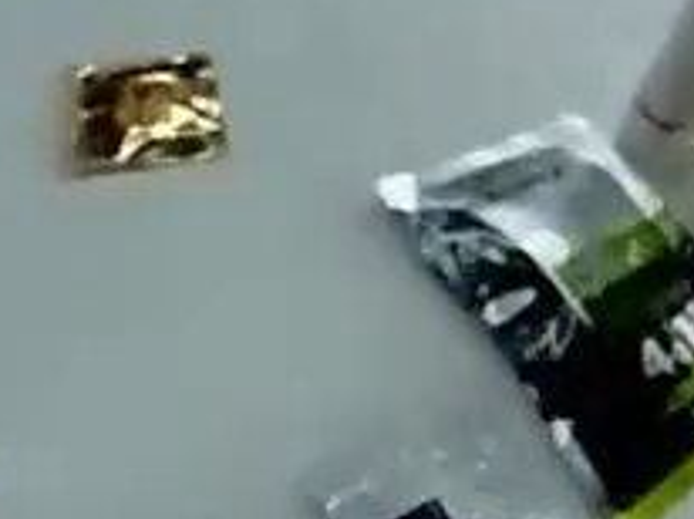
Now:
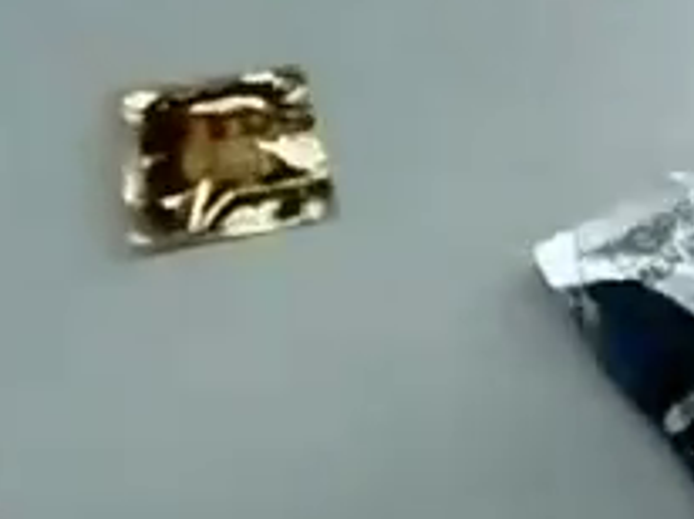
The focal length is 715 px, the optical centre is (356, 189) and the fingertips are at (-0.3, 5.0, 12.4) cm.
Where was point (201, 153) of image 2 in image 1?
[129, 109]
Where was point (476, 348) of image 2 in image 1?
[331, 256]
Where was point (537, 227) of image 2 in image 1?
[383, 167]
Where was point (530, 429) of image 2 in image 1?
[370, 317]
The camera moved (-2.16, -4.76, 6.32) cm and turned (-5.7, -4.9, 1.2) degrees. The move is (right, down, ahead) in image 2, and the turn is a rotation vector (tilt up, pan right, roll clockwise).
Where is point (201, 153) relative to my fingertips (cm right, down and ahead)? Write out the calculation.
Same point in image 1: (129, 109)
Lens distortion: small
With the camera's turn undone = (129, 109) rotated by (5.7, 4.9, -1.2) degrees = (189, 43)
Shift in y = 43 − 153 = -110 px
Pixels from centre = 43 − 189 = -146 px
Depth = (focal length × move down − pixels from centre × move ahead) / shift = (715 × (-4.76) − (-146) × 6.32) / (-110) = (-3403.4 − (-922.72)) / (-110) = -2480.68 / (-110) = 22.6 cm
Right of the camera = (x − centre x) × depth / focal length = (201 − 356) × 22.6 / 715 = -4.9 cm
Down from the camera = (y − centre y) × depth / focal length = (153 − 189) × 22.6 / 715 = -1.1 cm
From the fingertips = (right, down, depth) − fingertips = (-4.9, -1.1, 22.6) − (-0.3, 5.0, 12.4) = (-4.6, -6.1, 10.2) cm
Between the fingers? no
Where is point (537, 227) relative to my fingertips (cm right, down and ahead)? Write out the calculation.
Same point in image 1: (383, 167)
Lens distortion: small
With the camera's turn undone = (383, 167) rotated by (5.7, 4.9, -1.2) degrees = (444, 94)
Shift in y = 94 − 227 = -133 px
Pixels from centre = 94 − 189 = -95 px
Depth = (focal length × move down − pixels from centre × move ahead) / shift = (715 × (-4.76) − (-95) × 6.32) / (-133) = (-3403.4 − (-600.4)) / (-133) = -2803 / (-133) = 21.1 cm
Right of the camera ≈ 5.5 cm
Down from the camera ≈ 1.1 cm
From the fingertips = (right, down, depth) − fingertips = (5.5, 1.1, 21.1) − (-0.3, 5.0, 12.4) = (5.8, -3.9, 8.7) cm
Between the fingers? no
